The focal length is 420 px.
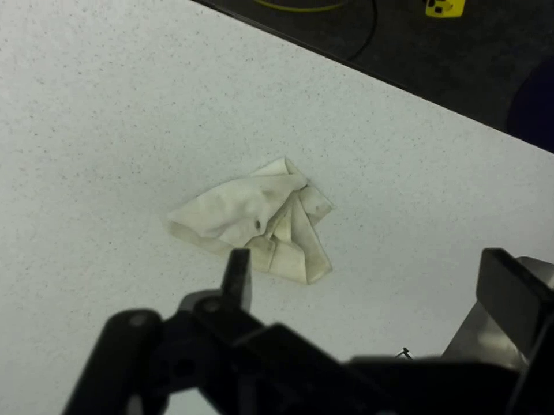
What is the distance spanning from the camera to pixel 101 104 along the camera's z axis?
0.42 meters

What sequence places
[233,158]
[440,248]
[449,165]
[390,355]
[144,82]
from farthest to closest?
[390,355] > [440,248] > [449,165] > [233,158] > [144,82]

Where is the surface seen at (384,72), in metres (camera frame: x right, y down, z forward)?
(0.322, -0.405, 1.266)

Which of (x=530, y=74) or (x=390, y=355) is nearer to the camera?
(x=390, y=355)

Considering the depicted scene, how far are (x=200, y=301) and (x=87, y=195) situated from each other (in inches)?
15.31

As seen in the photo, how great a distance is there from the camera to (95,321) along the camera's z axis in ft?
1.74

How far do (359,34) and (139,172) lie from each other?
3.132 ft

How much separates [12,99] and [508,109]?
4.750 ft

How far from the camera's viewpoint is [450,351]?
0.69m

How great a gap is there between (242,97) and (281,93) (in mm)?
43

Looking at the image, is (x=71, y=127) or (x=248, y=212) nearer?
(x=71, y=127)

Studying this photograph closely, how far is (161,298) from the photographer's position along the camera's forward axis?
1.755 feet

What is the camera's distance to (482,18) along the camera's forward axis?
125.8 cm

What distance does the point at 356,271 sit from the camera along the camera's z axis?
58.2 centimetres

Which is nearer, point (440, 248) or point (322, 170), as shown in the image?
point (322, 170)

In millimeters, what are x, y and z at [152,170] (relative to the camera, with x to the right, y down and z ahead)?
(-135, -40, 461)

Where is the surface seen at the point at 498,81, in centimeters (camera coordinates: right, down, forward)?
(71.0, -40.5, 135.5)

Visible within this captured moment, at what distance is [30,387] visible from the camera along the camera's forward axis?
1.807 ft

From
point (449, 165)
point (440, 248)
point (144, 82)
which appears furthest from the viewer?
point (440, 248)

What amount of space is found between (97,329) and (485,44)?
1322mm

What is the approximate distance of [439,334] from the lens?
67.2 cm

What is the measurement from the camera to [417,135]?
0.51 metres

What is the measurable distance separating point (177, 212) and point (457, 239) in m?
0.39
